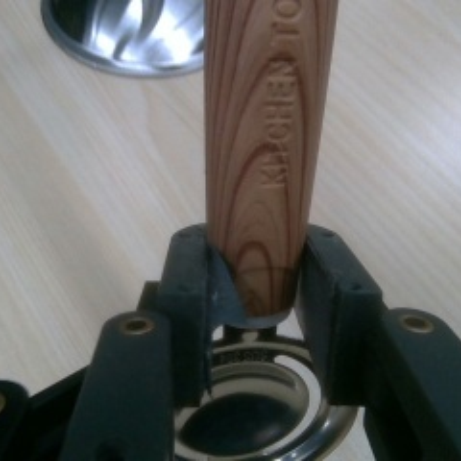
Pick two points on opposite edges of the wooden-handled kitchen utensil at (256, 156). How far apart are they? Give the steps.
Physical size ≈ 2.3 cm
Edges: (207, 155), (316, 159)
Size in pixels = √((316 - 207)² + (159 - 155)²) = 109 px
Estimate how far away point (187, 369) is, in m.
0.077
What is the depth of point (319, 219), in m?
0.231
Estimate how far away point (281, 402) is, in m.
0.091
